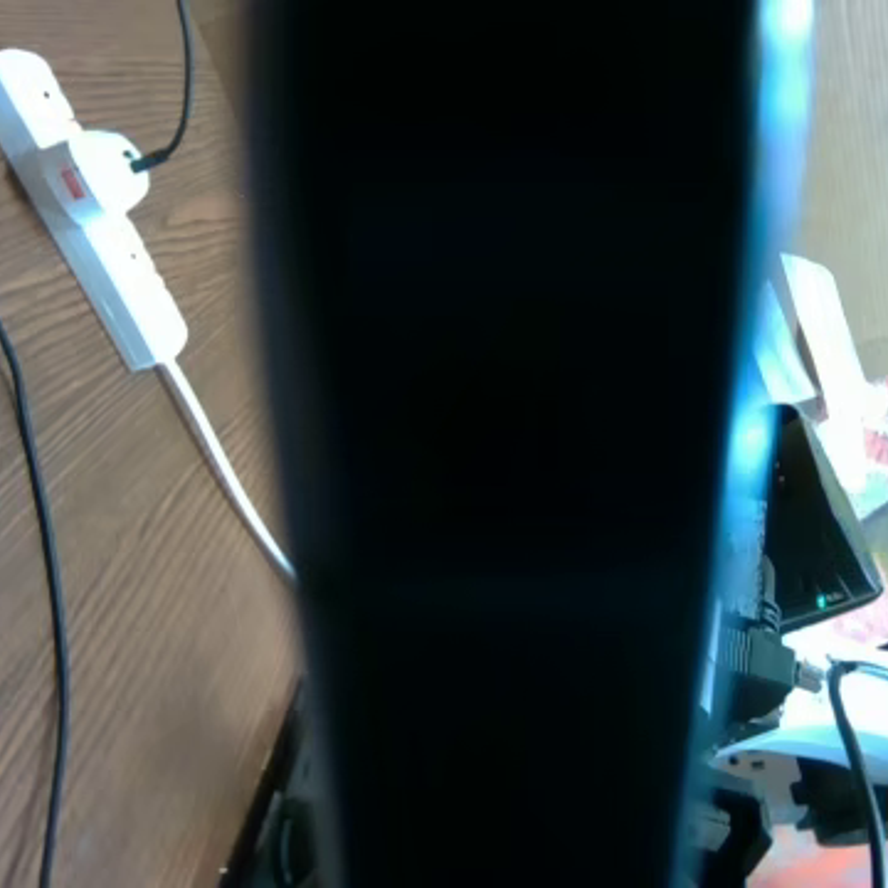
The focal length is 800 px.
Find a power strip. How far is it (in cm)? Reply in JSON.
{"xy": [70, 159], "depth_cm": 47.2}
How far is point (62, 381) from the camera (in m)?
0.480
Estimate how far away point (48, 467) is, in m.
0.450
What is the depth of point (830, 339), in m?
0.946
